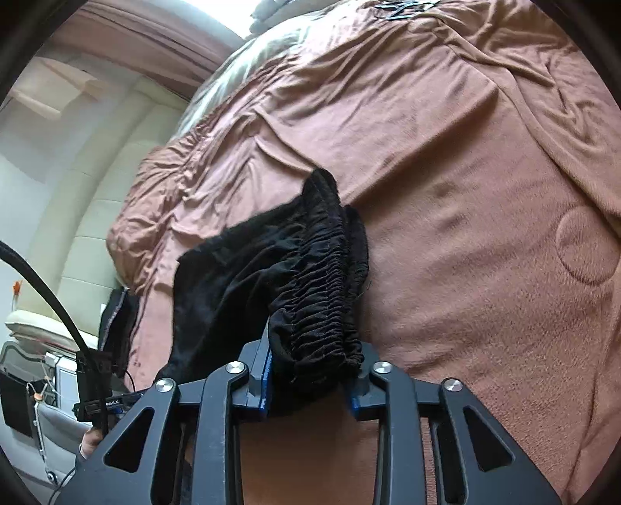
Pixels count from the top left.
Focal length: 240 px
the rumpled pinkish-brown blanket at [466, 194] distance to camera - 5.6 inches.
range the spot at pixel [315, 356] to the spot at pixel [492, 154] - 7.3 inches.
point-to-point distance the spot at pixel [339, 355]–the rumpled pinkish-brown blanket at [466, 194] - 5.6 inches.
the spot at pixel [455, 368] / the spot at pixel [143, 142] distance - 71.1 inches.
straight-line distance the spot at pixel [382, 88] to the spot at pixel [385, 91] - 0.4 inches.
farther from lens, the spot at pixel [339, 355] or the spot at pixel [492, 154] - The spot at pixel [492, 154].
